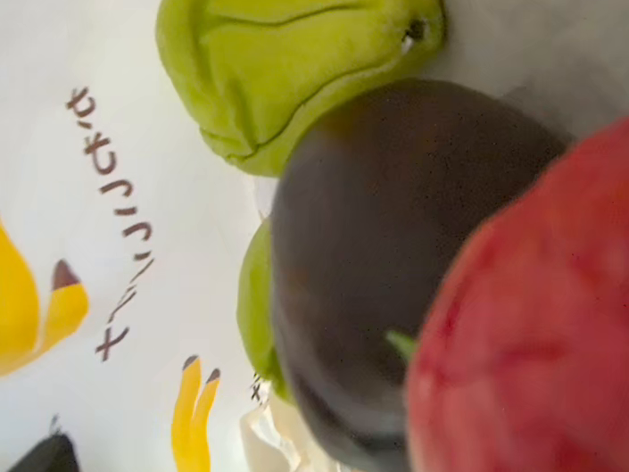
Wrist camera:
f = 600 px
point-to-point distance the surface at (487, 64)–the surface at (298, 48) (cm): 4.3
point-to-point distance the surface at (217, 85)–the surface at (226, 12) (cm): 1.7
point-to-point distance the surface at (351, 73)–the surface at (368, 43) (cm): 0.9
the surface at (368, 43) or the surface at (226, 12) nearer camera: surface at (368, 43)
the surface at (217, 85) depth from viewpoint (cm): 14.8
sensor-to-surface at (351, 73) distance (cm): 12.8
